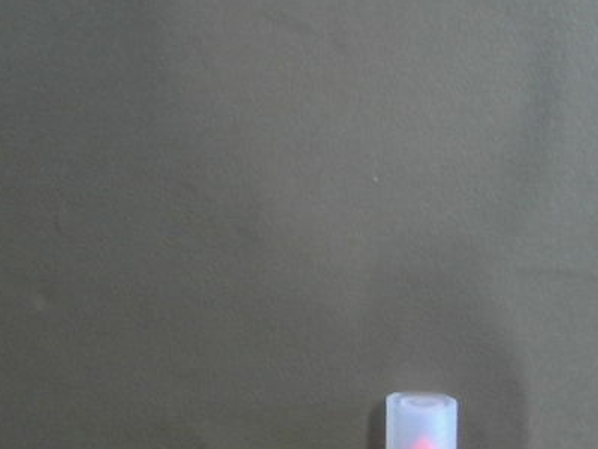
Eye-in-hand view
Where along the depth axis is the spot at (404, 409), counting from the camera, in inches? It's 6.2 in away.
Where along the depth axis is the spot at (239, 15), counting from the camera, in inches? It's 6.4 in away.
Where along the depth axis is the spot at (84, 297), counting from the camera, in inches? It's 6.5 in away.
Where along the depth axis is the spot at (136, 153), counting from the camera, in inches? It's 6.5 in away.
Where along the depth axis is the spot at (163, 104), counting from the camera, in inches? It's 6.5 in away.
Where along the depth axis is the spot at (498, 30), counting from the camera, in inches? It's 6.3 in away.
